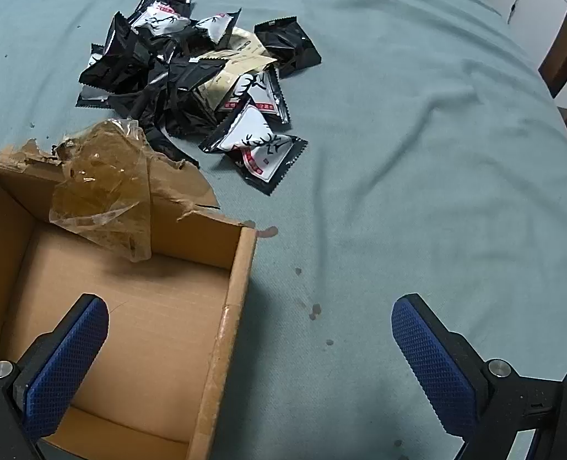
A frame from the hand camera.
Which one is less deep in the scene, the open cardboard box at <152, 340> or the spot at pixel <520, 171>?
That's the open cardboard box at <152, 340>.

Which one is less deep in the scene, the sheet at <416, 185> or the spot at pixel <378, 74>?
That's the sheet at <416, 185>.

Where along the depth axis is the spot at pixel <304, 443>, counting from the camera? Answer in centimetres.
It's 18.3 cm away.

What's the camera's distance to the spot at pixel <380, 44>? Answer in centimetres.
Close to 34.9 cm.

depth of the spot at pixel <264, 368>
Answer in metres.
I'd estimate 0.201 m.

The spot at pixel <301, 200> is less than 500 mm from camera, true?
yes

